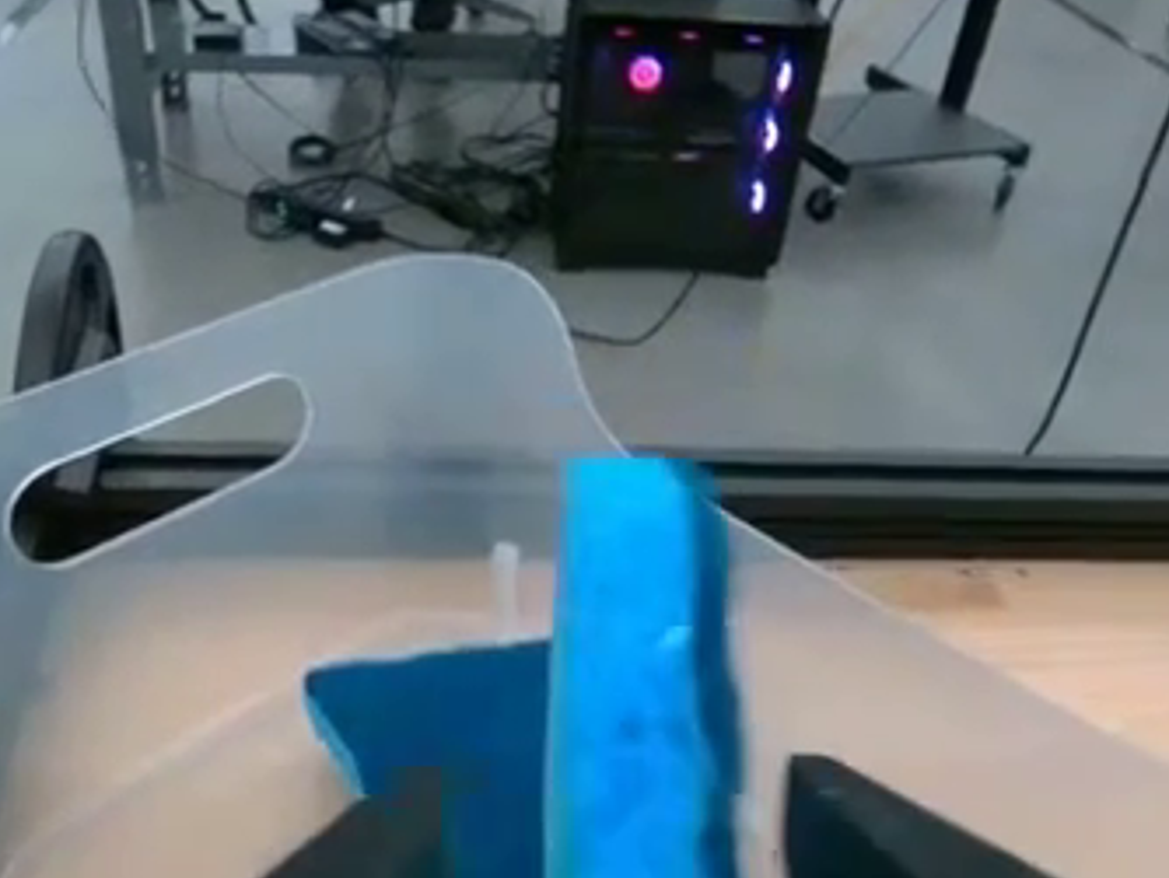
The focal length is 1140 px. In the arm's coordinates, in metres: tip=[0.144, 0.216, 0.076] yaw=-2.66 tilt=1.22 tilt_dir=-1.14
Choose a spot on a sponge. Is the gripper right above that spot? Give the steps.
Sponge: at (645, 813)
Spot straight below the gripper: (611, 792)
Gap right in the picture ≈ 0.002 m
Gap up in the picture ≈ -0.007 m
Picture right, in the arm's axes = (cos(yaw), sin(yaw)) = (cos(-2.66), sin(-2.66)) = (-0.886, -0.463)
Picture up, in the arm's axes = (-sin(yaw), cos(yaw)) = (0.463, -0.886)
Move = gap right · picture right + gap up · picture up = 0.002 · (-0.886, -0.463) + (-0.007) · (0.463, -0.886) = (-0.005, 0.005) m
Goal = tip + move = (0.144, 0.216) + (-0.005, 0.005) = (0.139, 0.221) m
Length of the move = √((-0.005)² + 0.005²) = 0.007 m
Lined up (within 0.02 m)? 0.007 < 0.02, so yes
